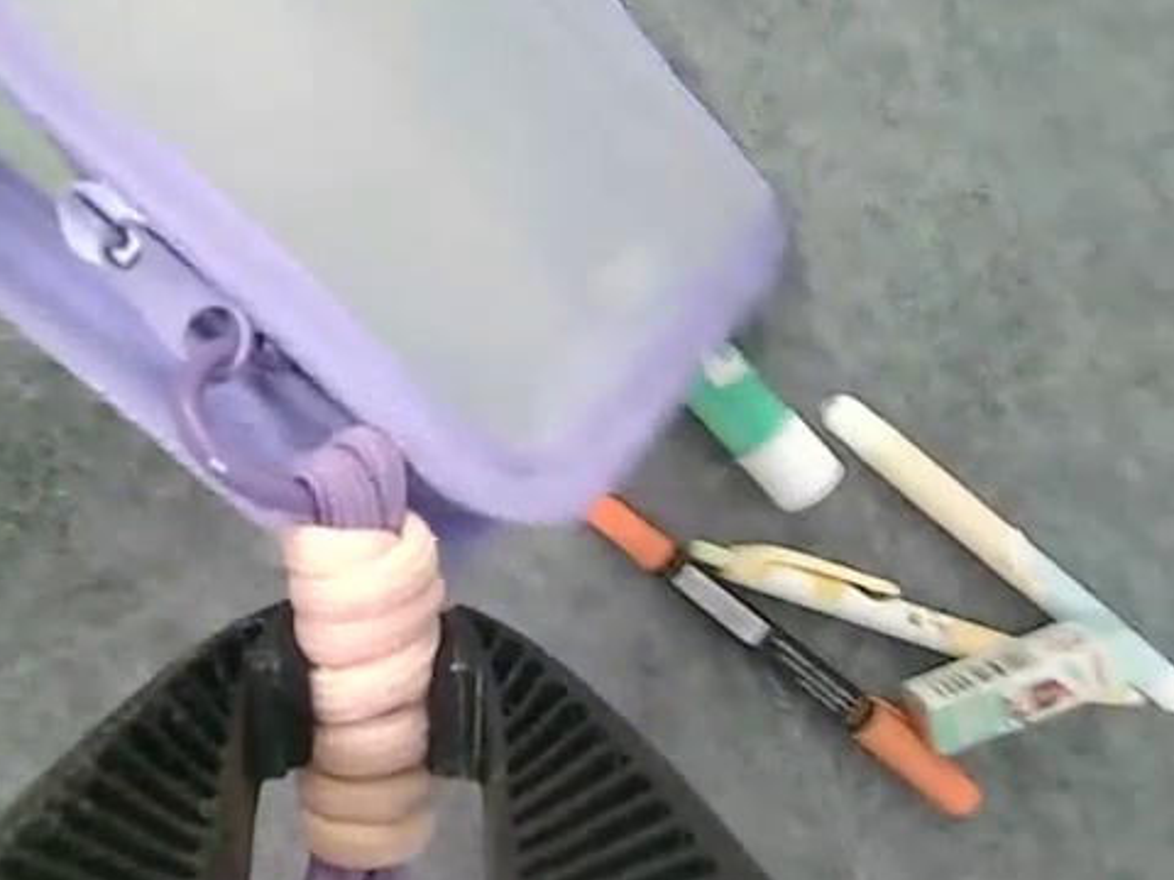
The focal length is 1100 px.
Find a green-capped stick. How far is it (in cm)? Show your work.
Pixel: (764, 426)
Opposite edges: (735, 457), (788, 407)
Span in the image = √((788 - 735)² + (457 - 407)²) = 73 px
True span ≈ 1.9 cm
Distance = focal length · true span / span in the image = 1100 · 1.9 / 73 = 28.6 cm
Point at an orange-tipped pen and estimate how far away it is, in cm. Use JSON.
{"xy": [805, 671], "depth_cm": 30.2}
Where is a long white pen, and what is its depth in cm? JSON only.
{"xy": [994, 551], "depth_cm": 31.3}
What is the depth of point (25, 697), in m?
0.281
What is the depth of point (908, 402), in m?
0.317
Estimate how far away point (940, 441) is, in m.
0.319
